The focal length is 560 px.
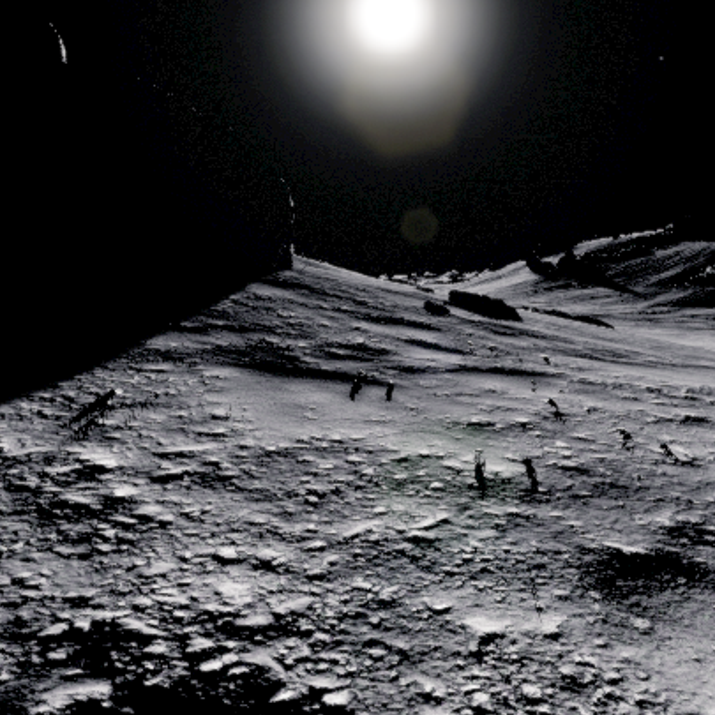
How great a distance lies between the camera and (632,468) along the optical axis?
254 cm

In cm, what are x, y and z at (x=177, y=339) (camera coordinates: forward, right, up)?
(469, -140, 17)

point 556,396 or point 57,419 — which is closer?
point 57,419

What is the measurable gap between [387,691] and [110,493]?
1256 millimetres

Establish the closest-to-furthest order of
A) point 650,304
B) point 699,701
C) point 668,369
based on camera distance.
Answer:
point 699,701 → point 668,369 → point 650,304

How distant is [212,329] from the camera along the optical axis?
5.12 meters

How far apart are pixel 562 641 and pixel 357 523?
744 mm

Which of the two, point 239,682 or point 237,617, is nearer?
point 239,682

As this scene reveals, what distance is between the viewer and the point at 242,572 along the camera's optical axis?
163 cm

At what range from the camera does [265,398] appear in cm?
341

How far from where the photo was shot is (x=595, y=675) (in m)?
1.26

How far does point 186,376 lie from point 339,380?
0.98m

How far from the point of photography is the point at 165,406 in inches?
123

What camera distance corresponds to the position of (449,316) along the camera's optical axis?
7.89 metres

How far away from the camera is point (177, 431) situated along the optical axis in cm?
275

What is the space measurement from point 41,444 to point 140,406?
0.62m

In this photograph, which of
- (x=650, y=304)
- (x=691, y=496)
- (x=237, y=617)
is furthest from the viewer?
(x=650, y=304)

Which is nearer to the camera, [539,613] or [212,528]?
[539,613]

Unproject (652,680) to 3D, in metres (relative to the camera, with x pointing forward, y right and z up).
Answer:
(1.24, 0.64, -0.69)

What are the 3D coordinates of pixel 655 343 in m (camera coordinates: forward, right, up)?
(10.16, 5.66, 0.26)

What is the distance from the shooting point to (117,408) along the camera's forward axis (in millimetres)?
2856

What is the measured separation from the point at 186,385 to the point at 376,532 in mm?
2069

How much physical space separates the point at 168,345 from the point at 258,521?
9.52 feet
